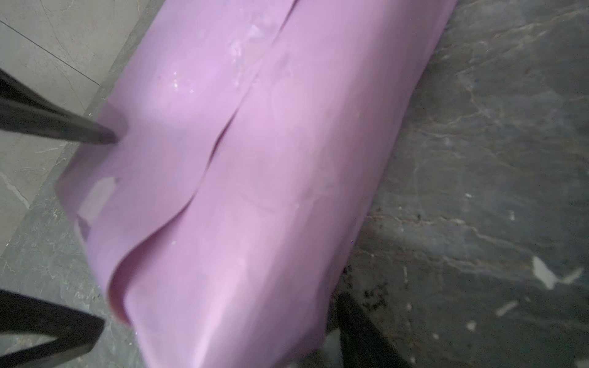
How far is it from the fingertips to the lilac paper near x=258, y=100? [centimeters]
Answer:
8.1
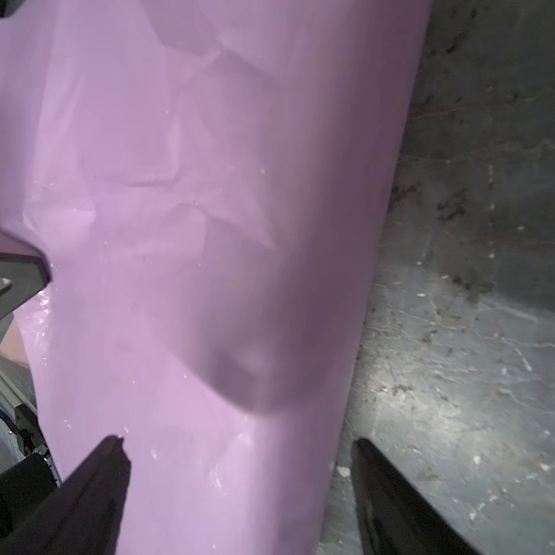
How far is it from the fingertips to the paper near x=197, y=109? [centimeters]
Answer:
9.5
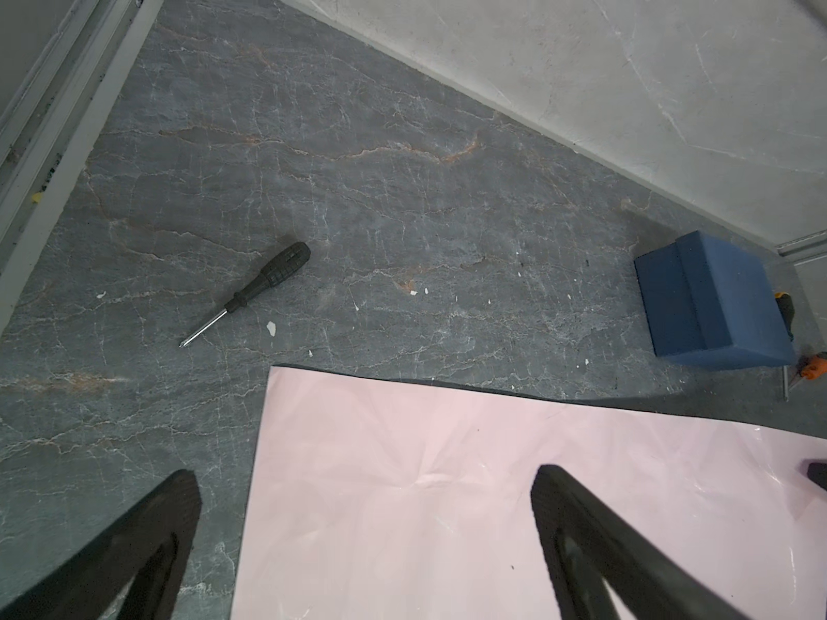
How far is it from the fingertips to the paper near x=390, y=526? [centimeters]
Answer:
18.8
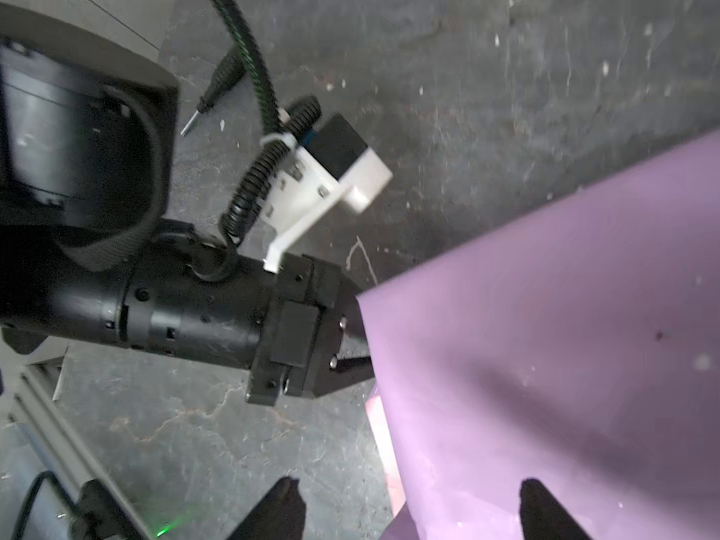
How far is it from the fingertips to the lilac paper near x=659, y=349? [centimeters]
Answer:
9.7
